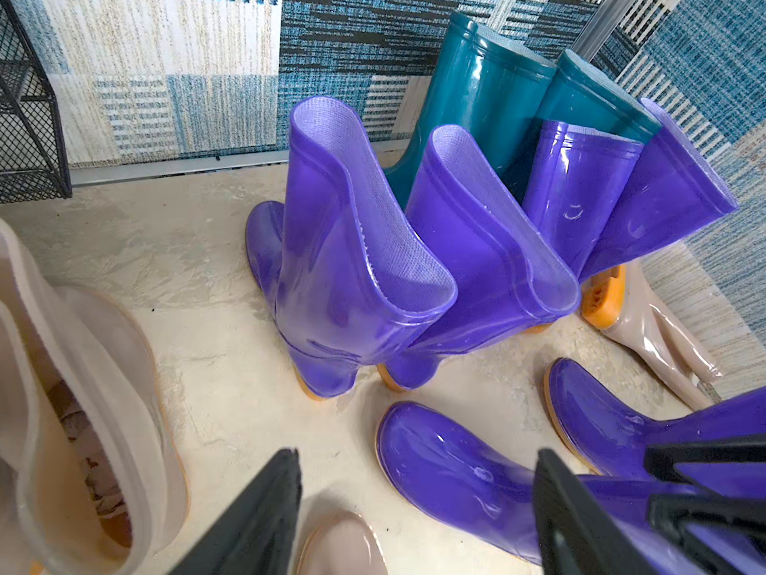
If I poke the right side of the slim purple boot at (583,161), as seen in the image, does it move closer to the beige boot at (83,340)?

yes

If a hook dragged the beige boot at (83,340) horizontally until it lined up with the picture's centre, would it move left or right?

right

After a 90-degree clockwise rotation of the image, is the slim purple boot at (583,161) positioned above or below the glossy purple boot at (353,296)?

below

